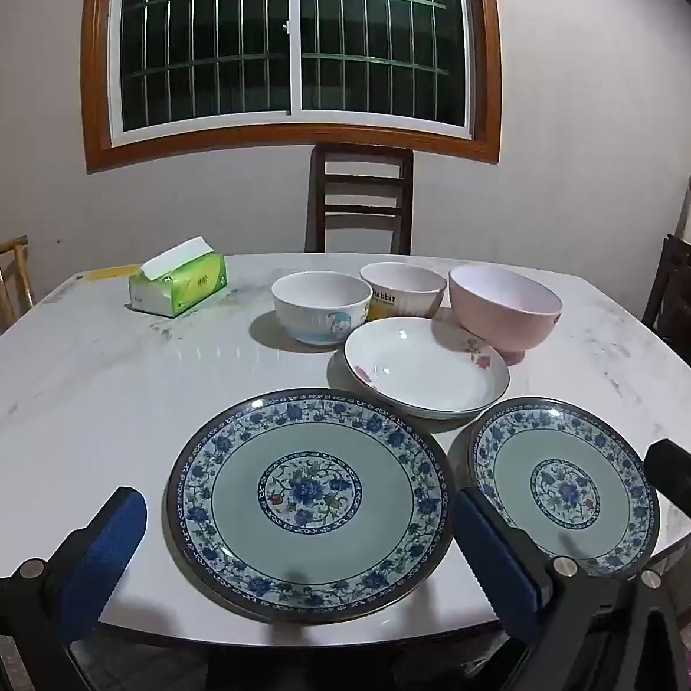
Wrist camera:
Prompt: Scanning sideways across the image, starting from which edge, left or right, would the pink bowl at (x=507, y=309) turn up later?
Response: left

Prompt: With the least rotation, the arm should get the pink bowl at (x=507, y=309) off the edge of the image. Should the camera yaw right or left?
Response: left

